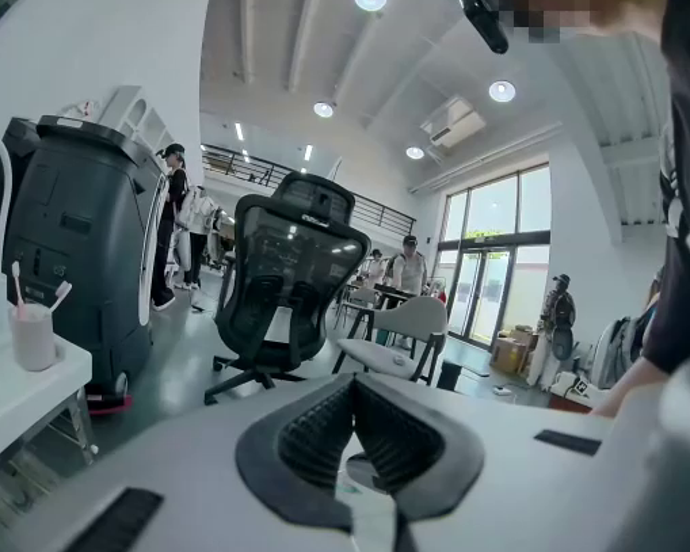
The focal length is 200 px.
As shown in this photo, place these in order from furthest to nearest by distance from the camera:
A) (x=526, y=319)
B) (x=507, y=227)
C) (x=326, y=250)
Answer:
(x=507, y=227)
(x=526, y=319)
(x=326, y=250)

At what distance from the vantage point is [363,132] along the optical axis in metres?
5.53

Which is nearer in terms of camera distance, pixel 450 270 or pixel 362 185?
pixel 450 270

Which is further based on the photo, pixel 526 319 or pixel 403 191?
pixel 403 191

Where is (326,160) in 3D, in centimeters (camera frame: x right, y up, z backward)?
(-62.0, 365.2, -596.0)

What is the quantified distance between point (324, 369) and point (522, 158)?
5.46 metres

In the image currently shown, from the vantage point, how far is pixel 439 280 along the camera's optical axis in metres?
5.37

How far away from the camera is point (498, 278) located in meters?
3.91

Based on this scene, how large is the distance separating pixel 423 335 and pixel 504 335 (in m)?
3.14

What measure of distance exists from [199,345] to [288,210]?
4.561ft

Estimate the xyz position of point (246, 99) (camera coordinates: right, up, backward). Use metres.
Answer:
(-2.944, 5.153, -4.563)

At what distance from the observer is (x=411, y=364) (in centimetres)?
89.8

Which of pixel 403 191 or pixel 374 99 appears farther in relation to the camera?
pixel 403 191

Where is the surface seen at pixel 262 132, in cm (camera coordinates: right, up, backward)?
(-252.6, 433.2, -520.9)

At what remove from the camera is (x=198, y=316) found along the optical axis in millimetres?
1912

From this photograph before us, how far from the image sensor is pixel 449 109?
3534mm

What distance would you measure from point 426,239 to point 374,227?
1692 millimetres

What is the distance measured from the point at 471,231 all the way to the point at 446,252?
38.65 inches

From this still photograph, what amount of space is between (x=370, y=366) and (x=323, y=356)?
1.19 meters

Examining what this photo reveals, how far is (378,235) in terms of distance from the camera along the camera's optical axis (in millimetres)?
6183

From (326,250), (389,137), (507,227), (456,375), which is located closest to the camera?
(456,375)

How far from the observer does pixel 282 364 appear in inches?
32.91

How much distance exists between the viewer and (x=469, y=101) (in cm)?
330.0
